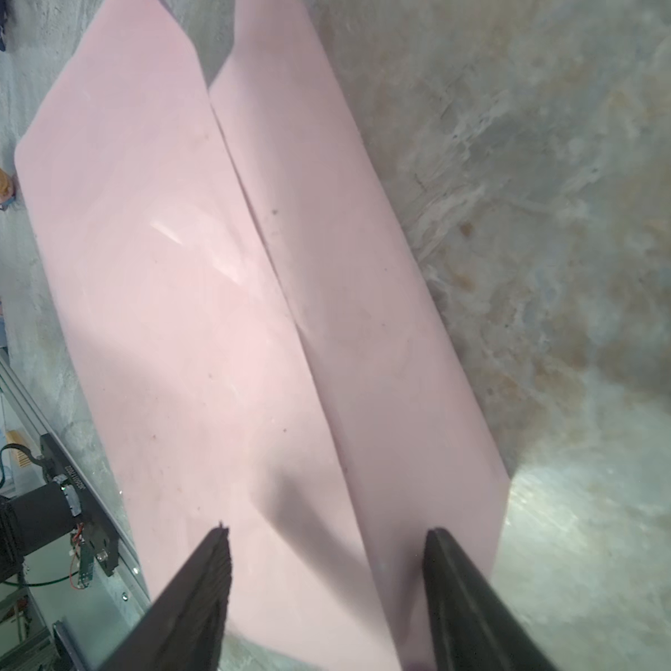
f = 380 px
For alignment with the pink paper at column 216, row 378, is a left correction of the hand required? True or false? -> True
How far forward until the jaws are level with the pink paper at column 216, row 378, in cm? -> 3.0 cm
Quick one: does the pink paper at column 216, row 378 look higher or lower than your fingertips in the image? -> Higher
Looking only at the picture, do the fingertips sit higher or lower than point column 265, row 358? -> Lower
